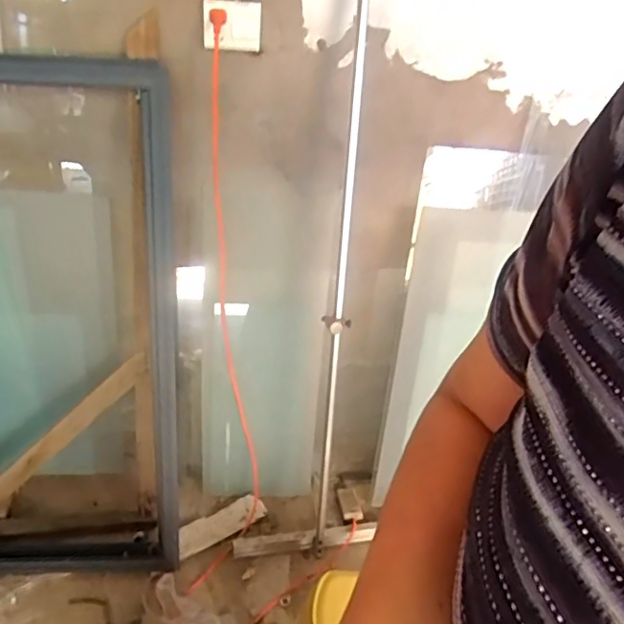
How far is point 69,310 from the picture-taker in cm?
143.4

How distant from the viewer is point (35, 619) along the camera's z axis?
1.17 meters

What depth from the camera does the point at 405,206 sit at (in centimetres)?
138.5

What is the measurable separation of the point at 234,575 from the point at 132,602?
0.809ft

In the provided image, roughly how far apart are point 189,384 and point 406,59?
0.95 metres

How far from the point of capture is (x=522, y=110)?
1.30 metres

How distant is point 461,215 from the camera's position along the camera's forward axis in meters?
1.34

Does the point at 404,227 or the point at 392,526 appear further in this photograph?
the point at 404,227

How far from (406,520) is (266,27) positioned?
1087 mm

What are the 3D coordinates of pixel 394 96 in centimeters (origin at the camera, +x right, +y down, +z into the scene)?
(18.2, -47.8, 124.3)

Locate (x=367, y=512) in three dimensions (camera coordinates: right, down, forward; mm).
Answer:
(155, 561, 1504)

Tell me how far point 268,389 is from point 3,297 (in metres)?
0.73

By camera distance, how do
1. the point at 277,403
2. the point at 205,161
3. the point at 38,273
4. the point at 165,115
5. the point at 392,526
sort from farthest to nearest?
the point at 277,403
the point at 38,273
the point at 205,161
the point at 165,115
the point at 392,526

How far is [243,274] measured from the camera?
1330 mm

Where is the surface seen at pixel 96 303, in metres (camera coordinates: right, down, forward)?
(-0.593, -0.022, 1.453)

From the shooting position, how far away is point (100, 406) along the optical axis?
4.150 ft

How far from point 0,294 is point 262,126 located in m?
0.78

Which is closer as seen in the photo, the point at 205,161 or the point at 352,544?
the point at 205,161

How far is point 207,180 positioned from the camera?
1256 millimetres

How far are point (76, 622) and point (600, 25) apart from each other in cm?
176.2

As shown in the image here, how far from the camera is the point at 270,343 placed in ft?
4.70

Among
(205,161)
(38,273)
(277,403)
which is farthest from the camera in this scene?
(277,403)

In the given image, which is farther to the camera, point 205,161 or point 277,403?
point 277,403
